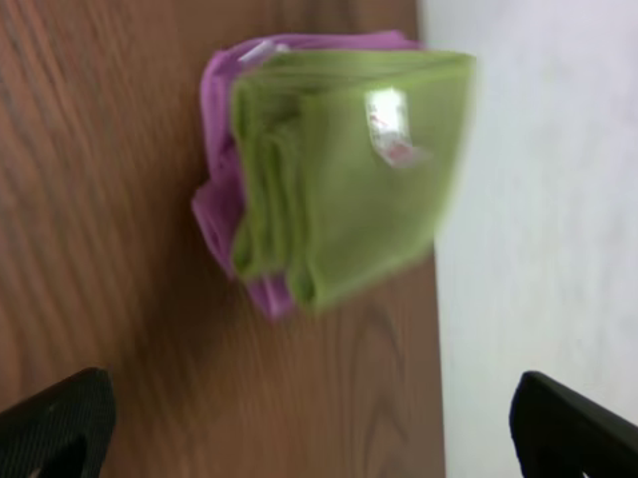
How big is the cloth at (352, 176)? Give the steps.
Physical size ≈ 12.6 cm
Edge pixels: (352, 51), (352, 291)
Apparent size = 291 - 51 = 240 px
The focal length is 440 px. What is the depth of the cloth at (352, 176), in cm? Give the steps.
Distance from the camera = focal length × physical size / apparent size = 440 × 12.6 / 240 = 23.1 cm
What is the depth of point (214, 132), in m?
0.248
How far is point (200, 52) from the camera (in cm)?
24.3
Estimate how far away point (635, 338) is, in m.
0.358
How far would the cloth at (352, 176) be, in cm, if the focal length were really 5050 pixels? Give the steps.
Distance from the camera = focal length × physical size / apparent size = 5050 × 12.6 / 240 = 265.1 cm
